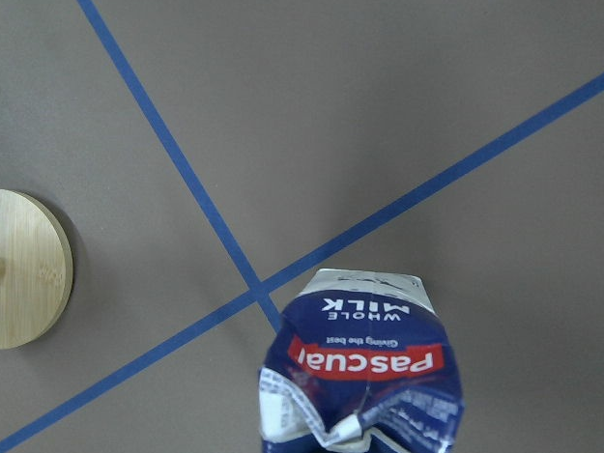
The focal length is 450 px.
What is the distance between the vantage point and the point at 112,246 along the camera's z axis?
350 millimetres

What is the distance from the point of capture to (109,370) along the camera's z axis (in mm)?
354

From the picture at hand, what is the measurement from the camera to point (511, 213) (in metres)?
0.30

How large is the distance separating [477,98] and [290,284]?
0.18m

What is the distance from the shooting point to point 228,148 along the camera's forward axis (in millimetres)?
334

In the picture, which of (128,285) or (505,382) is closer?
(505,382)

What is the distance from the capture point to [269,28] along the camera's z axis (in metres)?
0.33

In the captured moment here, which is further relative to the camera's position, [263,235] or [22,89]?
[22,89]

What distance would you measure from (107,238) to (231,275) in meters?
0.10

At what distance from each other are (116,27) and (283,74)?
0.14 m

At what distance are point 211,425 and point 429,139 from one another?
0.873 feet

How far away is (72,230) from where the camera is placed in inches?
13.97

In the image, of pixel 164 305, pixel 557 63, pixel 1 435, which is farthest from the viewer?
pixel 1 435

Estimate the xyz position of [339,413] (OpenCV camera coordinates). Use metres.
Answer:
(0.011, 0.056, 0.134)

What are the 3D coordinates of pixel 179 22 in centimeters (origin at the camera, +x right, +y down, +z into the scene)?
(-9.2, -15.2, 33.7)

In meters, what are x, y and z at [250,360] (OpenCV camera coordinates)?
(-0.038, 0.101, 0.336)

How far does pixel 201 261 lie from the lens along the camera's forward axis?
0.34 m

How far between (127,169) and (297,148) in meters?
0.13

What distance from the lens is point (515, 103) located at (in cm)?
30.3

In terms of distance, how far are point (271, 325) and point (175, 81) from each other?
19.6 centimetres

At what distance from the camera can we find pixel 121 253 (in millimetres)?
349

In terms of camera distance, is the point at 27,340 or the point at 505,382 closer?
the point at 505,382

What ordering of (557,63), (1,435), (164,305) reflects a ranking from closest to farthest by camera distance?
(557,63) → (164,305) → (1,435)
